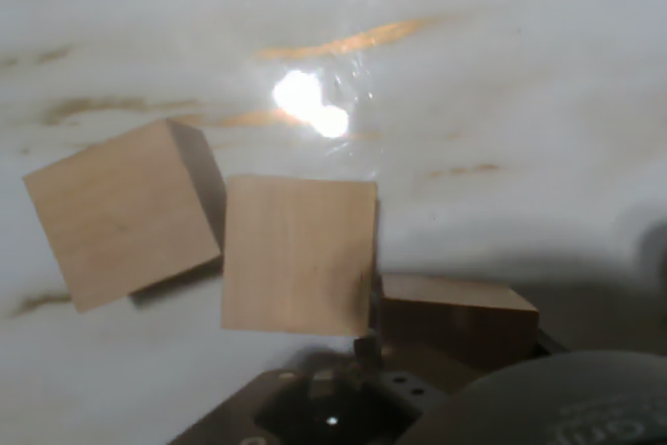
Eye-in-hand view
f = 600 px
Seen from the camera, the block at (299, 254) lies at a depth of 19.2 cm.
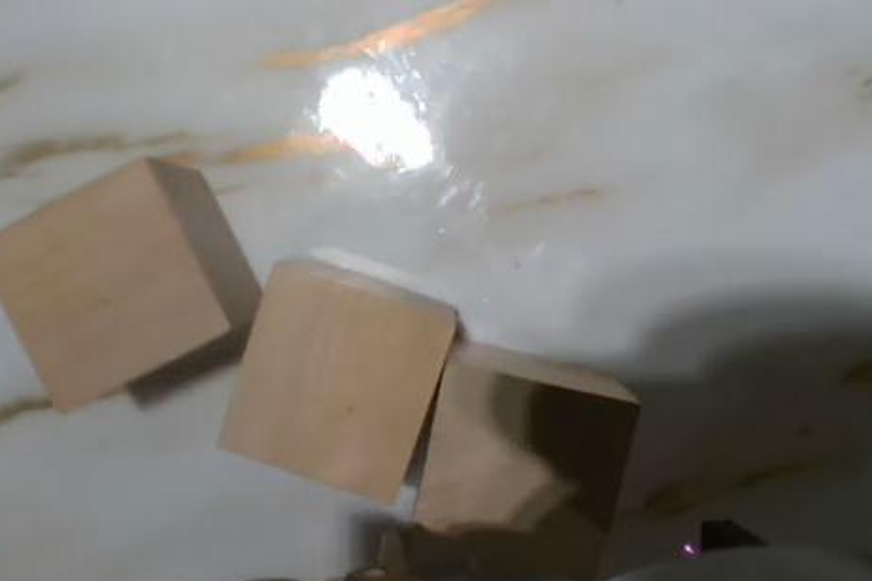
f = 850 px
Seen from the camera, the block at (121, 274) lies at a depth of 21.3 cm.
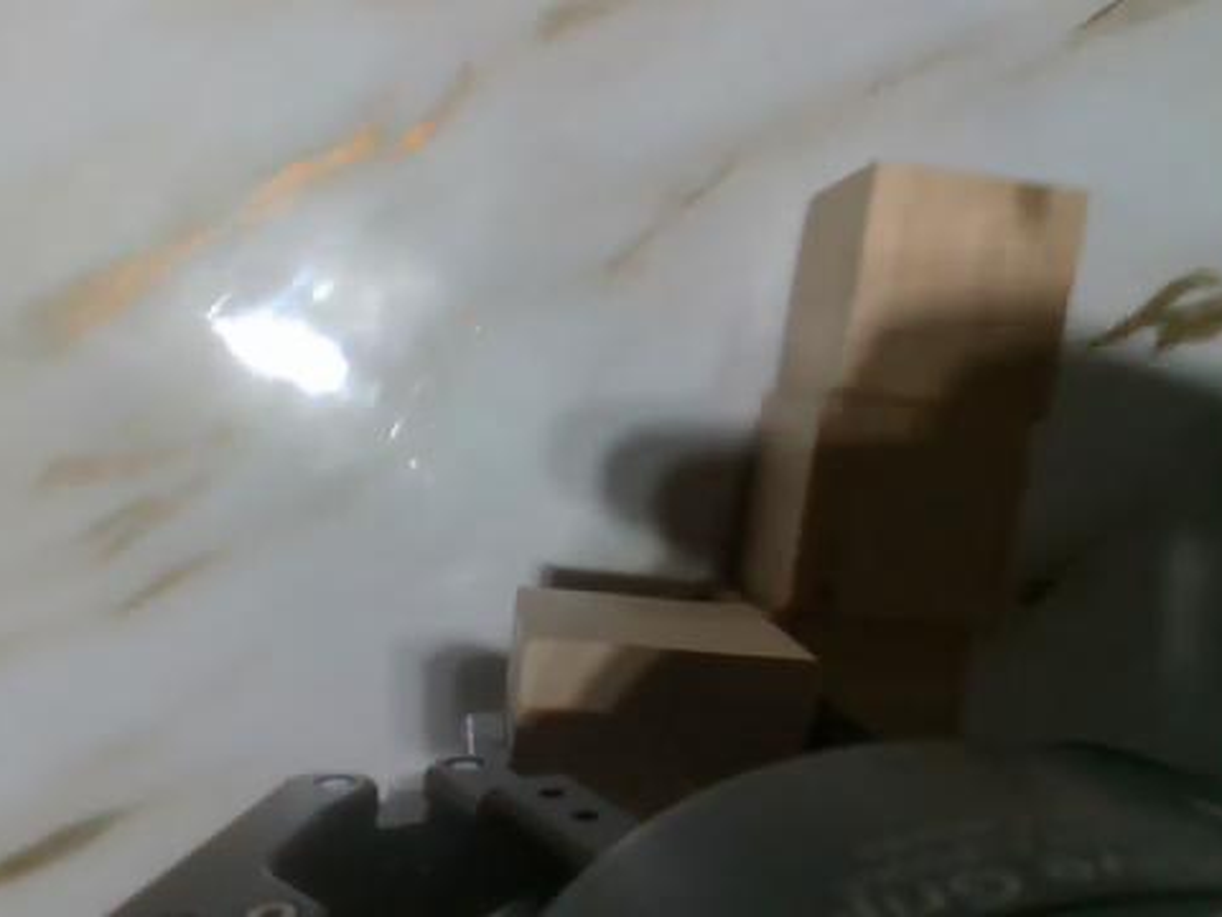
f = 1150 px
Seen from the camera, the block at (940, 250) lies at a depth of 25.7 cm.
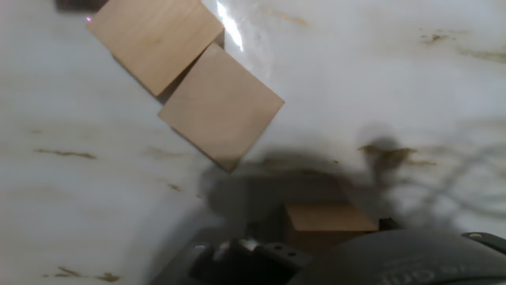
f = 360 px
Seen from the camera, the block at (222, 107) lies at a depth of 18.6 cm.
